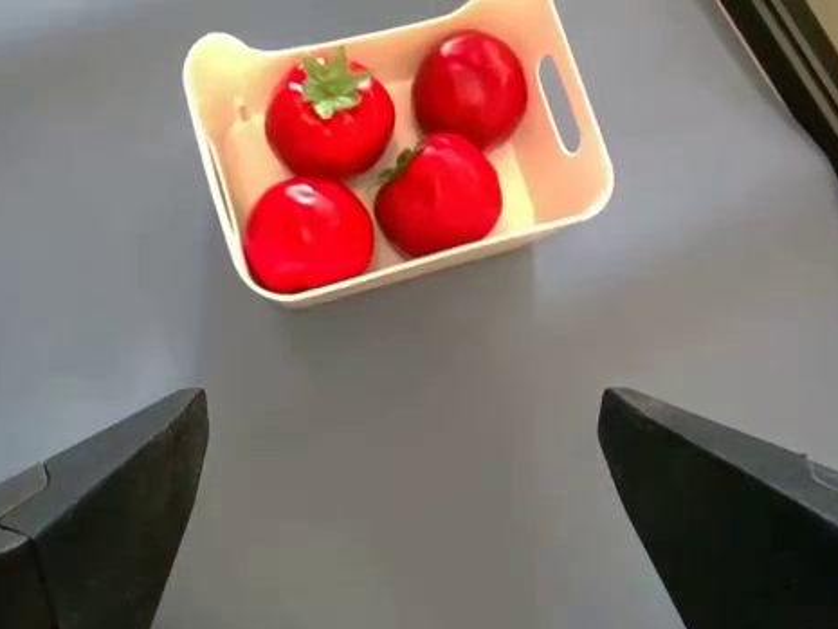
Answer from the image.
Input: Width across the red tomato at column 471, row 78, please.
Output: 6.4 centimetres
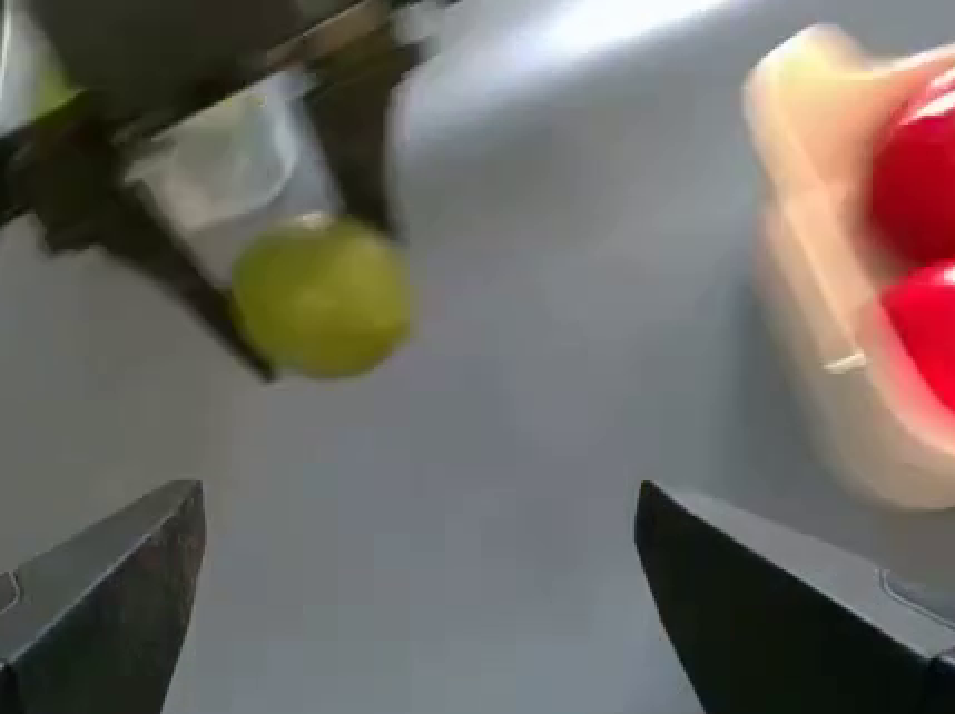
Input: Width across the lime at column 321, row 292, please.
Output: 5.0 centimetres
